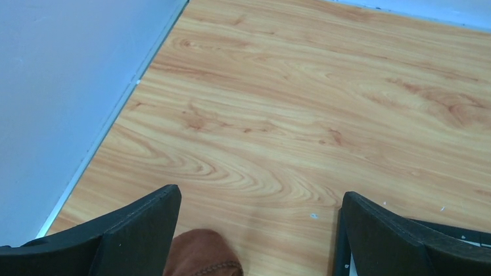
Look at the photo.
In gripper-forward terms, how far away is the brown cloth at (204, 272) from the tips? Tell me briefly.
Answer:
Around 0.6 centimeters forward.
My fingers vs the brown cloth at (204, 272): how far apart, left to right? Tell me briefly.
Answer:
5.3 centimeters left or so.
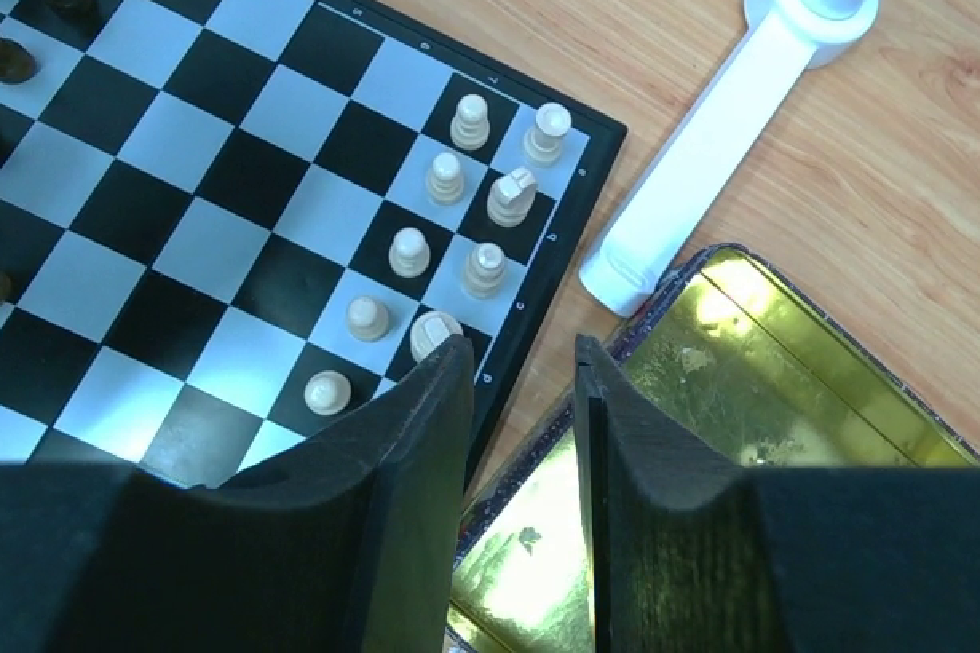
In gripper-forward terms, how far away is the board at (185, 206) from the tips? Tell me briefly.
Answer:
Around 10.3 centimeters forward.
My fingers vs the gold tray at (731, 348): how far apart, left to right? Tell me briefly.
Answer:
8.5 centimeters right or so.
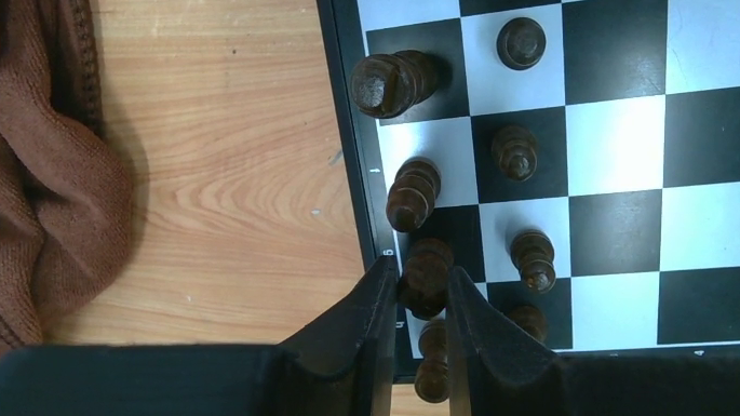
In gripper-forward terms, how far away is the brown cloth at (44, 189) from the tips? Tell me briefly.
Answer:
Around 4.4 centimeters forward.
My fingers vs the brown cloth at (44, 189): how far apart, left to right? Tell me briefly.
Answer:
15.5 centimeters left or so.
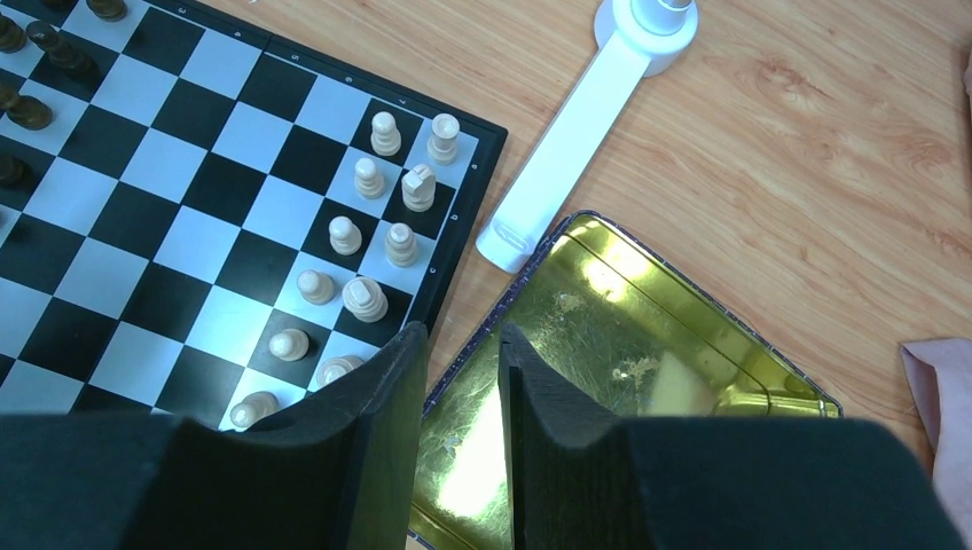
In gripper-forward terms, how far away is the brown cloth at (937, 358) from the tips? Tell me briefly.
Answer:
Around 7.5 centimeters forward.
My fingers vs the board at (177, 199): how far apart, left to right? Tell me briefly.
Answer:
14.9 centimeters left or so.
